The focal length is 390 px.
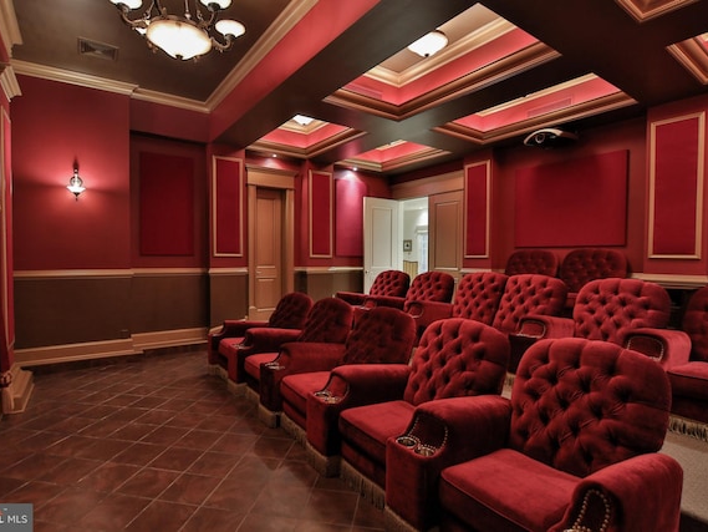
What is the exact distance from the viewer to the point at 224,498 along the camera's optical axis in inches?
80.5

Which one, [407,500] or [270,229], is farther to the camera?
[270,229]

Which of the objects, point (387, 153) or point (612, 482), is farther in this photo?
point (387, 153)

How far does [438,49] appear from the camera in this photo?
3.84m

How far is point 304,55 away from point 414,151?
164 inches

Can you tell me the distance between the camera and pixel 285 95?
394 centimetres

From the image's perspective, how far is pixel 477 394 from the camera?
1943mm

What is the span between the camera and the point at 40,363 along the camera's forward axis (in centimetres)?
424

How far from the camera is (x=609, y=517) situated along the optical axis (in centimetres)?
112

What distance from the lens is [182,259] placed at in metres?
5.61

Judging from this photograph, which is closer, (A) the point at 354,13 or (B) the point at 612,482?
(B) the point at 612,482

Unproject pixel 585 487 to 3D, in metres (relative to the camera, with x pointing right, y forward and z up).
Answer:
(0.69, 1.18, -0.66)

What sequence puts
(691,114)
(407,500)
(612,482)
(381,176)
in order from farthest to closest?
(381,176)
(691,114)
(407,500)
(612,482)

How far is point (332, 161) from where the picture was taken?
6.82 metres

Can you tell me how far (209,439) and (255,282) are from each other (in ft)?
13.6

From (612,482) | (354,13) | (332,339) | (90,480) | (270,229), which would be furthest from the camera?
(270,229)

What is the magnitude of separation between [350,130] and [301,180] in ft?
5.39

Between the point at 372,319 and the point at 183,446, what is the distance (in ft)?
5.09

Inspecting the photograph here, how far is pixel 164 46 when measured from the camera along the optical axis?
2.71 m

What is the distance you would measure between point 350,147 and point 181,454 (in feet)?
15.6

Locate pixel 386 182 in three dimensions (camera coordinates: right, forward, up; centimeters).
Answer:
(68, 827, 177)

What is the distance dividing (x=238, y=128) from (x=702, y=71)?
16.0ft

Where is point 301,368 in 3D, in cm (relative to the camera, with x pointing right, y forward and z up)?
(-39, 292, -77)
